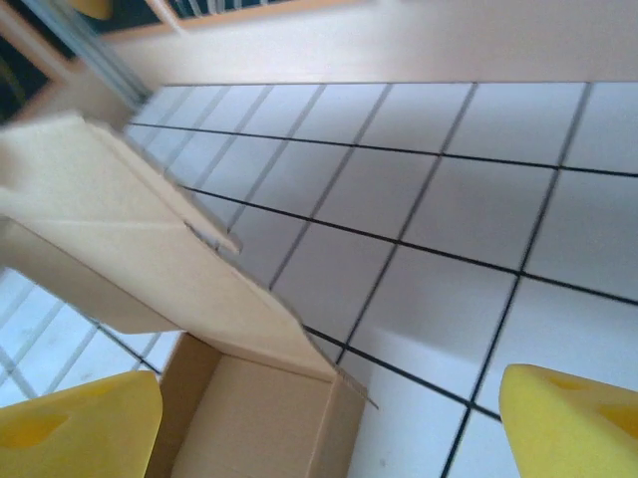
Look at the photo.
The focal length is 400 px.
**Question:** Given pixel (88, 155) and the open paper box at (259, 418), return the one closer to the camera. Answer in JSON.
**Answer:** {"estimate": "pixel (88, 155)"}

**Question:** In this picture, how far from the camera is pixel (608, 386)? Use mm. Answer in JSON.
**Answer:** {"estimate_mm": 75}

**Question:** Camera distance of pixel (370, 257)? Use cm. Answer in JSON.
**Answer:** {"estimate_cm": 34.7}

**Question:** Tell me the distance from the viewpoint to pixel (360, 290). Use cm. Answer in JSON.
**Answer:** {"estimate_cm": 33.4}

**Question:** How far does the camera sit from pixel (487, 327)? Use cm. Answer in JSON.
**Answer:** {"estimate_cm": 27.4}

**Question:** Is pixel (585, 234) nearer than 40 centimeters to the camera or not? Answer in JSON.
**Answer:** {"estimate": true}

